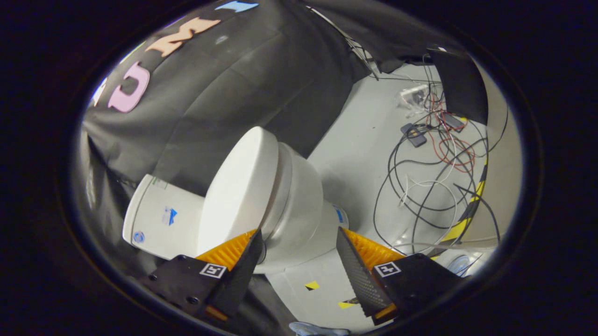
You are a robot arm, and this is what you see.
Input: the depth at the black cloth wall at (224, 93)? Round it.
Output: 19 inches
Input: the depth at the spot at (370, 214)? Round it.
Output: 15 inches
Input: the depth at the spot at (213, 274)? Round it.
Output: 2 inches
